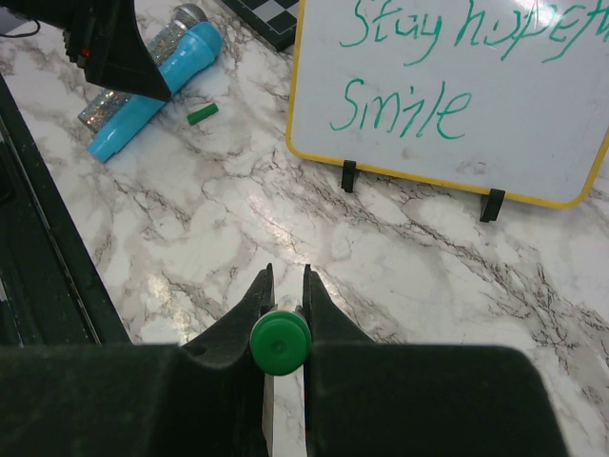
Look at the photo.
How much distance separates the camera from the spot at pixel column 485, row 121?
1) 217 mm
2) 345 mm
2
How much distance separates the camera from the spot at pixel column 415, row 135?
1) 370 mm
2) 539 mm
1
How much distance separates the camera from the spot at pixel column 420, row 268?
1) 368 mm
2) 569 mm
1
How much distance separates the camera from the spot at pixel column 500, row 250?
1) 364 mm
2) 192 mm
1
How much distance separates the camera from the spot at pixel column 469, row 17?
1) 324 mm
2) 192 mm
1
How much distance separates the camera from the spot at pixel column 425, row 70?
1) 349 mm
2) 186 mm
1
